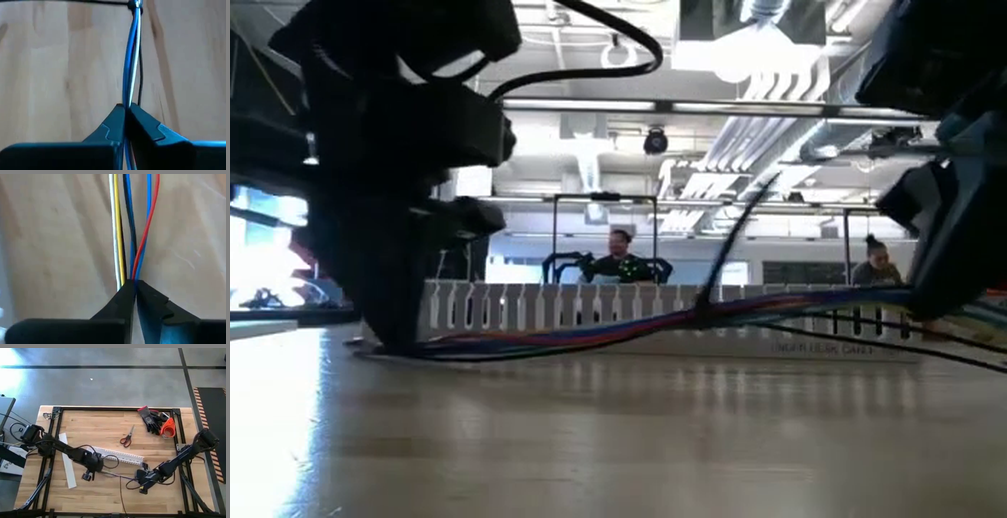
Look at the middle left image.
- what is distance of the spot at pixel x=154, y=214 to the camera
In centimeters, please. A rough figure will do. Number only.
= 11
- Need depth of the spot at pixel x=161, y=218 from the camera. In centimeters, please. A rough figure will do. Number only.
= 11
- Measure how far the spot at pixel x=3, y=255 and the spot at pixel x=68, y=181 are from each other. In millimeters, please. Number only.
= 75
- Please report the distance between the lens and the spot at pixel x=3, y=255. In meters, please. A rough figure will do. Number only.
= 0.12
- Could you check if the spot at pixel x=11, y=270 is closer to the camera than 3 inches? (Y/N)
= N
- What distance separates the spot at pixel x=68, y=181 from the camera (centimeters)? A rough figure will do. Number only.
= 11
